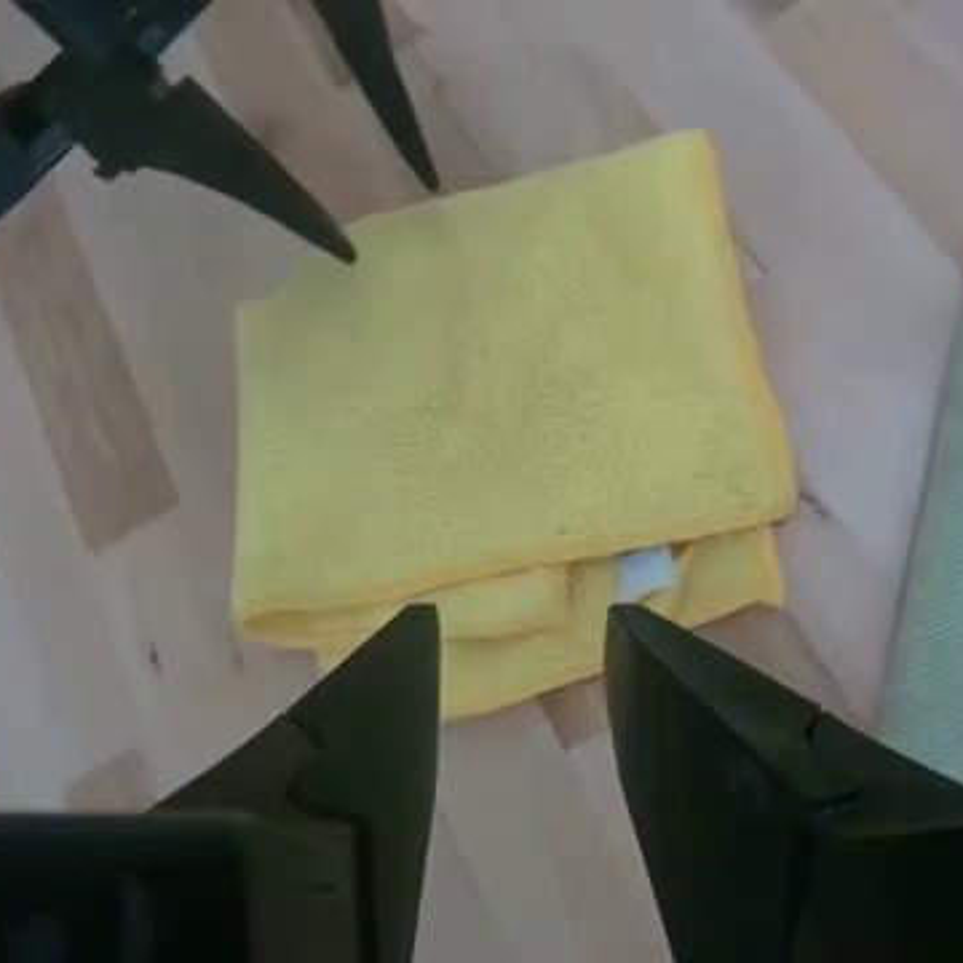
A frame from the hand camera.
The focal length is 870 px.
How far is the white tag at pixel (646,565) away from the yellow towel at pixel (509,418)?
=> 2.4 inches.
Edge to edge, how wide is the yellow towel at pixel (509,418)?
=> 6.8 inches.
